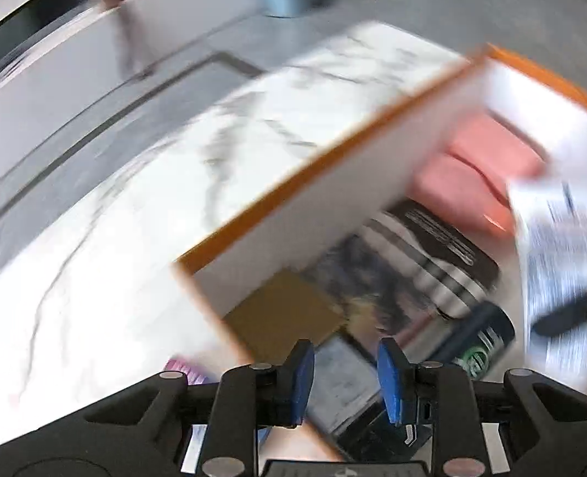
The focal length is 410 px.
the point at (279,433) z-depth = 10.1 inches.
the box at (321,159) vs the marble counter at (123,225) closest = The box.
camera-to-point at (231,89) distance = 49.7 inches.
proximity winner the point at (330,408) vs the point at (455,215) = The point at (330,408).
